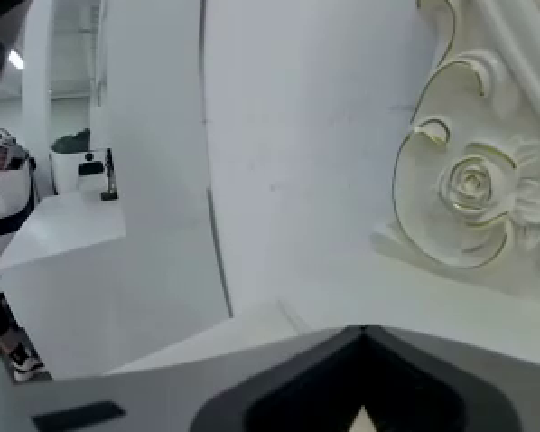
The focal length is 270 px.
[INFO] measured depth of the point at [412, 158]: 0.21 m
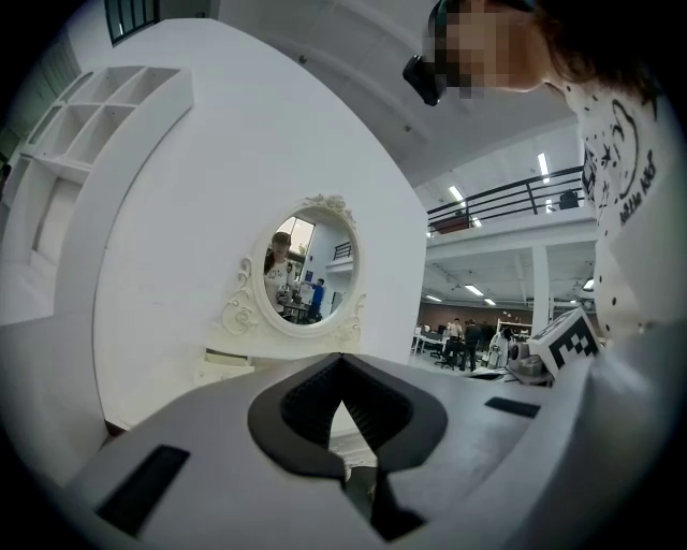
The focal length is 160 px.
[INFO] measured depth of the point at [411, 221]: 1.18 m
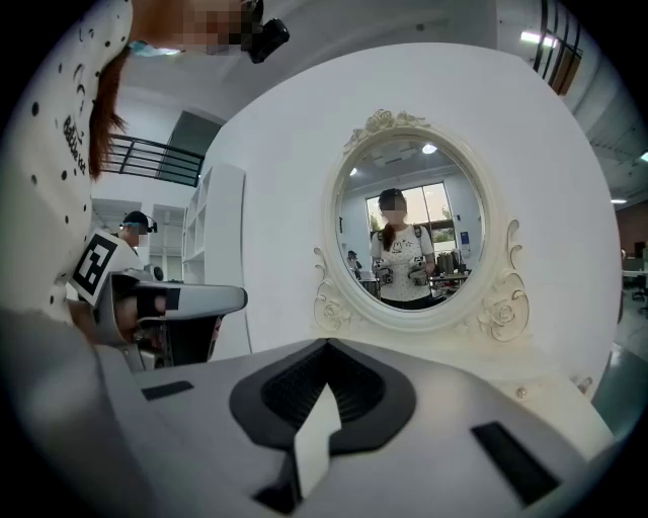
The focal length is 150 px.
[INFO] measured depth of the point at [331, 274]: 0.50 m
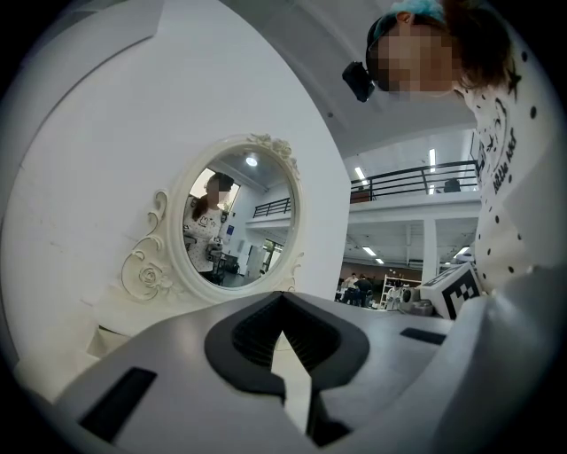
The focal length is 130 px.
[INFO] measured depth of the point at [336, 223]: 0.95 m
